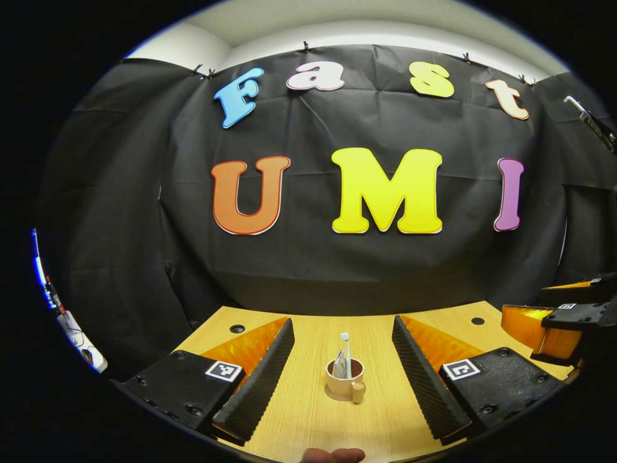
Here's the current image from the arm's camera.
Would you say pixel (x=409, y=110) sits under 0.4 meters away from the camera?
No
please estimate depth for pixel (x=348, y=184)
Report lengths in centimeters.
58.9
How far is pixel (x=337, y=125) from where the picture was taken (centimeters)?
57.6
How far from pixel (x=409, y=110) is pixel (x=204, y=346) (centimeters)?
104.4
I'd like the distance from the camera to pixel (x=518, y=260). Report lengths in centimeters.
46.9
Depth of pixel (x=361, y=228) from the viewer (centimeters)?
59.1
